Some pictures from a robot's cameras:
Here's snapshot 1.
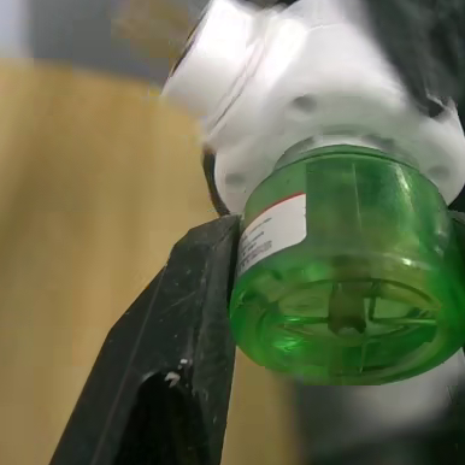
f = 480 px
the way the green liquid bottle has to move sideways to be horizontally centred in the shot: left.
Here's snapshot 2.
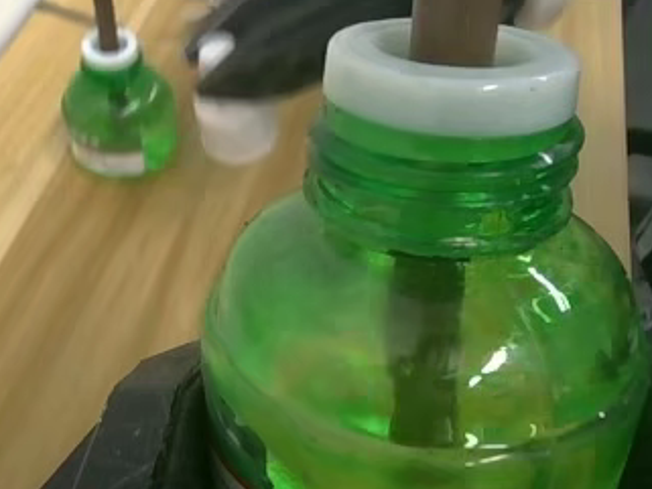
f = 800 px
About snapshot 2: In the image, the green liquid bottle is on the left.
